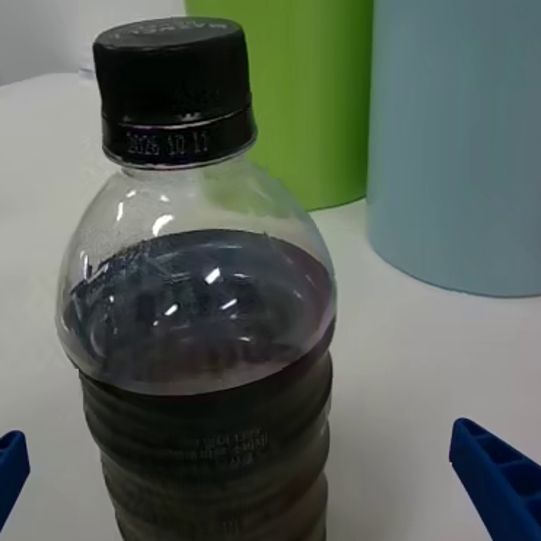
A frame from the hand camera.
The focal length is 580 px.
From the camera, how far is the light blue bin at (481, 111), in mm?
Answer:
275mm
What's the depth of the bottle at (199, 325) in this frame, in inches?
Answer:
4.5in
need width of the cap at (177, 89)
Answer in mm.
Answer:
28mm
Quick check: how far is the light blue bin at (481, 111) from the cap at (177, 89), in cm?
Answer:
22.0cm
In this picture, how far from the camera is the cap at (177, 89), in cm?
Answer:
10.3cm
